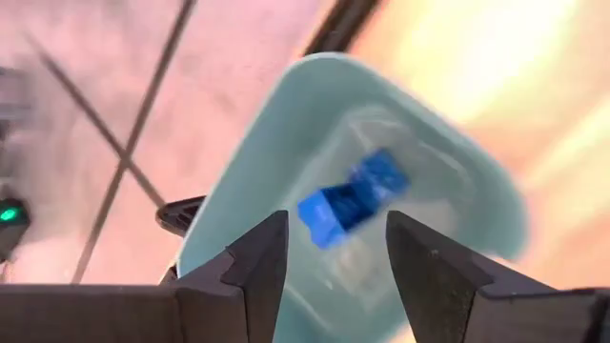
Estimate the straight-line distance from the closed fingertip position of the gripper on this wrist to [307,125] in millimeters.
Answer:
125

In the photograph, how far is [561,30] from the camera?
0.564 feet

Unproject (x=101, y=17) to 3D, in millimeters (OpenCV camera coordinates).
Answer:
(-1149, -877, 1701)

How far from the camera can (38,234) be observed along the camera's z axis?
2272 mm

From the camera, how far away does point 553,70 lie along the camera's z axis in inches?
6.88

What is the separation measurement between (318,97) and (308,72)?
3.1 cm

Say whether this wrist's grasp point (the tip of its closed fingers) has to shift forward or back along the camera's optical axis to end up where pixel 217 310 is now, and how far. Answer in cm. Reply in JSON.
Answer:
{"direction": "back", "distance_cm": 5.8}

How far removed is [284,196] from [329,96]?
0.101m

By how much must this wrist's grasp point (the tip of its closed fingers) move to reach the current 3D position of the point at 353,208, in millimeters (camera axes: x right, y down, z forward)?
(20, 3, 94)

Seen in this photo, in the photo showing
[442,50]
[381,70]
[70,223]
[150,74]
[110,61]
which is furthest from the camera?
[70,223]

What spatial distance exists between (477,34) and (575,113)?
72mm

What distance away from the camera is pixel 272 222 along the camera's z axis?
0.315 feet

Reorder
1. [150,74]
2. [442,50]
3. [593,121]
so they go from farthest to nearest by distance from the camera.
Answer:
[150,74], [442,50], [593,121]

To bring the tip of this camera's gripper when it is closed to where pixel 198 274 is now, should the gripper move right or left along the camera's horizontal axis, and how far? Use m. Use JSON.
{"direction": "left", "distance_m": 0.033}

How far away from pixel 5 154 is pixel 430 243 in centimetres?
338.4

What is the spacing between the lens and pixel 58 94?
1.993 m

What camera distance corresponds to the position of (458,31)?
0.646ft

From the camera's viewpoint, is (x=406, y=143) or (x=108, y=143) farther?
(x=108, y=143)

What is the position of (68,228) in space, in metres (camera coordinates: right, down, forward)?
(-1.596, 0.355, 2.034)

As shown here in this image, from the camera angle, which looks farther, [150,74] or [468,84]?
[150,74]

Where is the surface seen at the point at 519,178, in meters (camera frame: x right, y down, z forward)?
(0.129, 0.002, 0.186)

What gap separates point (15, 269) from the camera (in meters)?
2.514

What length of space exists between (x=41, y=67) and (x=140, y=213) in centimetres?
139.8

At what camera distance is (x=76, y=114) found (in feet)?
6.200

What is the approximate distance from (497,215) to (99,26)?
7.131ft

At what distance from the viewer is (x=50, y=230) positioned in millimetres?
2176

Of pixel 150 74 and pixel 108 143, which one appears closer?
pixel 150 74
